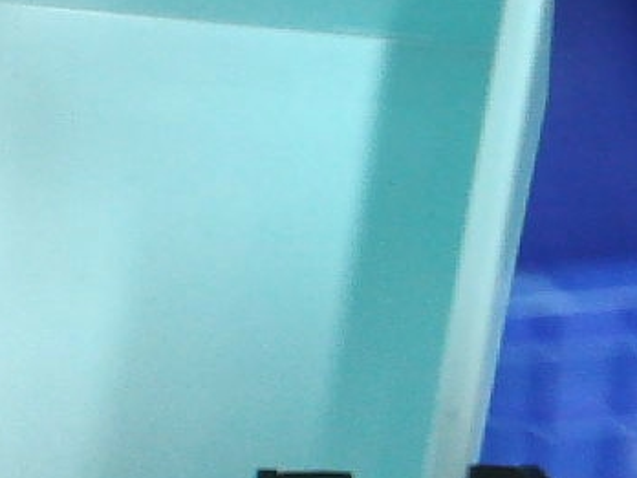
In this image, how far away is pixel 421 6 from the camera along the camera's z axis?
21.3 cm

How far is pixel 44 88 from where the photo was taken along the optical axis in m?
0.228

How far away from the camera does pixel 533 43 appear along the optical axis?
0.128m

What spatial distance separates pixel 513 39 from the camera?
0.420 ft

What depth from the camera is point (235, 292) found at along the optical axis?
0.213 metres

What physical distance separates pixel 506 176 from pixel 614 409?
0.227 metres

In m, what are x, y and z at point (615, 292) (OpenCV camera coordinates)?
(0.091, 0.016, 0.271)

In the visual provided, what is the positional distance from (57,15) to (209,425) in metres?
0.109

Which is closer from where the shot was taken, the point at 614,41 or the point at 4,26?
the point at 4,26

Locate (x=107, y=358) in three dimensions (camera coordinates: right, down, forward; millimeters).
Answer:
(-48, 27, 211)

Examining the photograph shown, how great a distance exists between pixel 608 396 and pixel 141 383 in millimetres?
182

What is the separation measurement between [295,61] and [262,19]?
0.51 inches

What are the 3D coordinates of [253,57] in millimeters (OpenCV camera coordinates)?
(-16, -45, 228)

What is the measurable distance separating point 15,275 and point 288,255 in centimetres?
6.3

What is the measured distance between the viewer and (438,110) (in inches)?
8.49

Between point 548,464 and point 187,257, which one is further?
point 548,464

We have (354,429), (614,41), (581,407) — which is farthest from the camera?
(614,41)

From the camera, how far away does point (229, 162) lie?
219 mm

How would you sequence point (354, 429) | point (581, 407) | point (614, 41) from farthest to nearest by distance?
1. point (614, 41)
2. point (581, 407)
3. point (354, 429)

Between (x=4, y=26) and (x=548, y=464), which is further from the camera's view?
(x=548, y=464)

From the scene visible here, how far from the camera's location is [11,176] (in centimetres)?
22.2

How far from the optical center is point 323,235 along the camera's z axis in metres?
0.212

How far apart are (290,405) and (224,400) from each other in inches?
0.60
